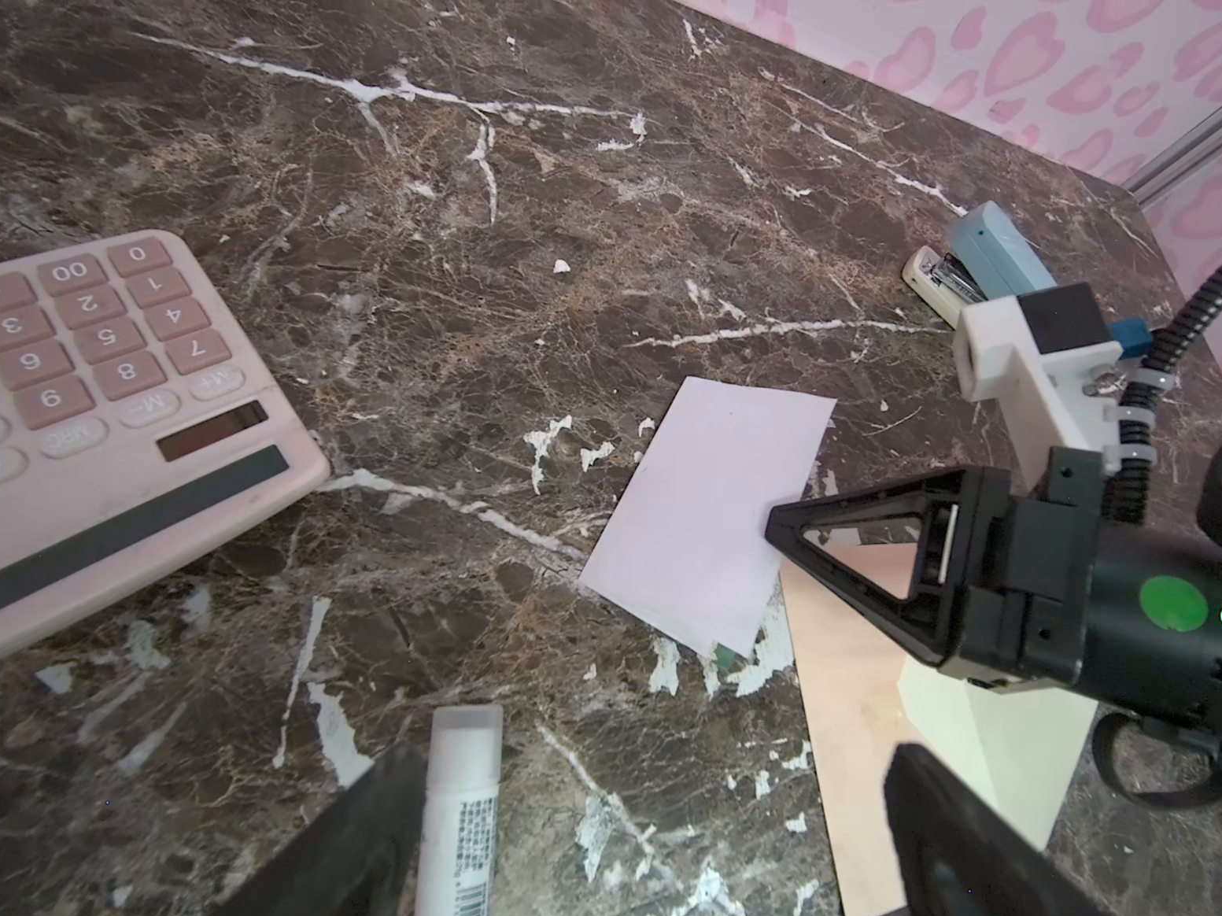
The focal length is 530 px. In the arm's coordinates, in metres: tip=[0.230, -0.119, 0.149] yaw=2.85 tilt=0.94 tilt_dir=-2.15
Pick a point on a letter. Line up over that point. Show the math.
Letter: at (706, 516)
Going straight down, the gripper lands at: (519, 750)
Gap right in the picture ≈ 0.079 m
Gap up in the picture ≈ 0.097 m
Picture right, in the arm's axes = (cos(yaw), sin(yaw)) = (cos(2.85), sin(2.85)) = (-0.958, 0.287)
Picture up, in the arm's axes = (-sin(yaw), cos(yaw)) = (-0.287, -0.958)
Move = gap right · picture right + gap up · picture up = 0.079 · (-0.958, 0.287) + 0.097 · (-0.287, -0.958) = (-0.104, -0.070) m
Goal = tip + move = (0.230, -0.119) + (-0.104, -0.070) = (0.126, -0.189) m
Distance to move = √((-0.104)² + (-0.070)²) = 0.125 m
Lined up before moving (within 0.02 m)? 0.125 ≥ 0.02, so no
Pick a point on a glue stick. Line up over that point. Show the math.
Glue stick: at (461, 817)
Going straight down, the gripper lands at: (519, 750)
Gap right in the picture ≈ -0.022 m
Gap up in the picture ≈ -0.018 m
Picture right, in the arm's axes = (cos(yaw), sin(yaw)) = (cos(2.85), sin(2.85)) = (-0.958, 0.287)
Picture up, in the arm's axes = (-sin(yaw), cos(yaw)) = (-0.287, -0.958)
Move = gap right · picture right + gap up · picture up = -0.022 · (-0.958, 0.287) + (-0.018) · (-0.287, -0.958) = (0.026, 0.011) m
Goal = tip + move = (0.230, -0.119) + (0.026, 0.011) = (0.256, -0.108) m
Distance to move = √(0.026² + 0.011²) = 0.028 m
Lined up before moving (within 0.02 m)? 0.028 ≥ 0.02, so no
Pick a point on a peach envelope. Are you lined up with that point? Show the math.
Peach envelope: at (858, 703)
Going straight down, the gripper lands at: (519, 750)
Gap right in the picture ≈ 0.171 m
Gap up in the picture ≈ 0.017 m
Picture right, in the arm's axes = (cos(yaw), sin(yaw)) = (cos(2.85), sin(2.85)) = (-0.958, 0.287)
Picture up, in the arm's axes = (-sin(yaw), cos(yaw)) = (-0.287, -0.958)
Move = gap right · picture right + gap up · picture up = 0.171 · (-0.958, 0.287) + 0.017 · (-0.287, -0.958) = (-0.169, 0.033) m
Goal = tip + move = (0.230, -0.119) + (-0.169, 0.033) = (0.061, -0.086) m
Distance to move = √((-0.169)² + 0.033²) = 0.172 m
Lined up (within 0.02 m)? 0.172 ≥ 0.02, so no
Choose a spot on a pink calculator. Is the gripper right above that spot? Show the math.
Pink calculator: at (81, 410)
Going straight down, the gripper lands at: (519, 750)
Gap right in the picture ≈ -0.162 m
Gap up in the picture ≈ 0.102 m
Picture right, in the arm's axes = (cos(yaw), sin(yaw)) = (cos(2.85), sin(2.85)) = (-0.958, 0.287)
Picture up, in the arm's axes = (-sin(yaw), cos(yaw)) = (-0.287, -0.958)
Move = gap right · picture right + gap up · picture up = -0.162 · (-0.958, 0.287) + 0.102 · (-0.287, -0.958) = (0.126, -0.144) m
Goal = tip + move = (0.230, -0.119) + (0.126, -0.144) = (0.356, -0.263) m
Distance to move = √(0.126² + (-0.144)²) = 0.191 m
Lined up (within 0.02 m)? 0.191 ≥ 0.02, so no
